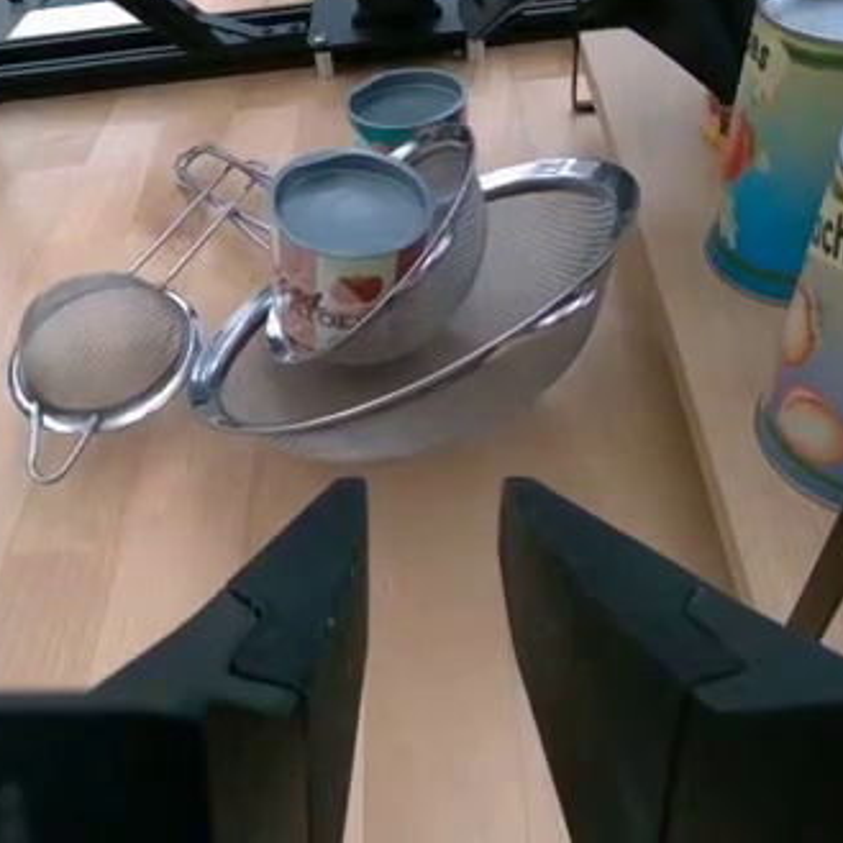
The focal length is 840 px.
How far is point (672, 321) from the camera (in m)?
0.306
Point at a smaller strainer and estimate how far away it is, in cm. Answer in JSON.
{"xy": [106, 352], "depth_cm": 34.8}
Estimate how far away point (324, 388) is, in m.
0.313
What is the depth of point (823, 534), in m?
0.237
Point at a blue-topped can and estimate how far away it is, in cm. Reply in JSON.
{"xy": [413, 98], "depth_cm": 42.9}
